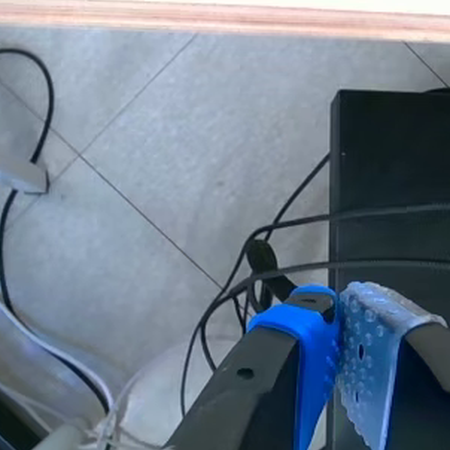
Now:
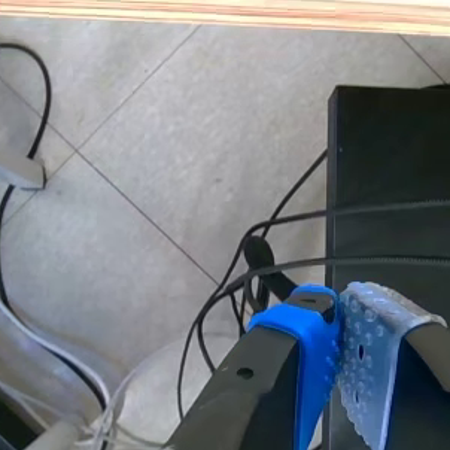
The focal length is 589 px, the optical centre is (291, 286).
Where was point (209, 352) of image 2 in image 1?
[212, 355]
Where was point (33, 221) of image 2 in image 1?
[36, 225]
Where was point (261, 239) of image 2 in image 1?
[264, 242]
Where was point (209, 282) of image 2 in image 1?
[212, 285]
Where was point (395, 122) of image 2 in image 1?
[397, 126]
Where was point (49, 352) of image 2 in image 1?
[53, 356]
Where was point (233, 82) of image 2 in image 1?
[235, 86]
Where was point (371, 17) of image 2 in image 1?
[374, 25]
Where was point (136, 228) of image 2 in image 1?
[139, 232]
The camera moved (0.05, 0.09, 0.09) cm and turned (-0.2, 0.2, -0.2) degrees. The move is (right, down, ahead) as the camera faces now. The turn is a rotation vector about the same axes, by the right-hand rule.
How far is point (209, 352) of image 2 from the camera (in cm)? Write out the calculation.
Same point in image 1: (212, 355)
Lens distortion: small
Without the rotation = (212, 355) rotated by (0.2, -0.2, 0.2) degrees = (210, 353)
Shift in x = 210 − 209 = 1 px, too small to triangulate
Depth ≈ 83.5 cm
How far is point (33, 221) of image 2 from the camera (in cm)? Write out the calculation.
Same point in image 1: (36, 225)
Lens distortion: small
Without the rotation = (36, 225) rotated by (0.2, -0.2, 0.2) degrees = (34, 222)
Shift in x = 34 − 33 = 1 px, too small to triangulate
Depth ≈ 82.3 cm
